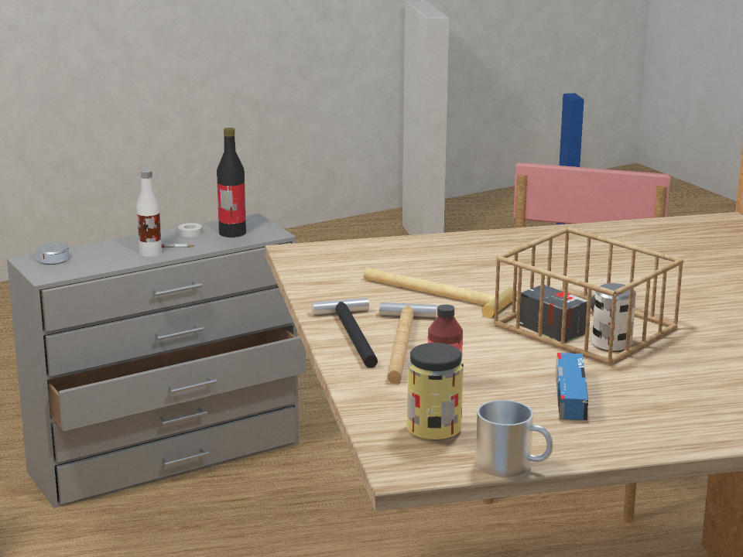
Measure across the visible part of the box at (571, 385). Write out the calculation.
Physical size ≈ 5.1 cm
Endpoints: (556, 387), (586, 385)
Apparent size = √((586 − 556)² + (387 − 385)²) = 30 px
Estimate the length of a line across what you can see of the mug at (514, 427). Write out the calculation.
Physical size ≈ 12.0 cm
Endpoints: (513, 476), (516, 401)
Apparent size = √((516 − 513)² + (476 − 401)²) = 75 px
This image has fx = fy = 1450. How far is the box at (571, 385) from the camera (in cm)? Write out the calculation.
Distance from the camera = focal length × physical size ÷ apparent size = 1450 × 5.1 ÷ 30 = 246.5 cm
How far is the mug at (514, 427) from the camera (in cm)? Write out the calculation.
Distance from the camera = focal length × physical size ÷ apparent size = 1450 × 12.0 ÷ 75 = 232.0 cm
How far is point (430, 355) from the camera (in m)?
2.311
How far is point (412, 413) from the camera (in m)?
2.333
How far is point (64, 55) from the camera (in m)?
5.293
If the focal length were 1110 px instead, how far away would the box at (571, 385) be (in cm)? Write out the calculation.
Distance from the camera = focal length × physical size ÷ apparent size = 1110 × 5.1 ÷ 30 = 188.7 cm
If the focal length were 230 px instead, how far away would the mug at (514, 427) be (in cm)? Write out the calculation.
Distance from the camera = focal length × physical size ÷ apparent size = 230 × 12.0 ÷ 75 = 36.8 cm
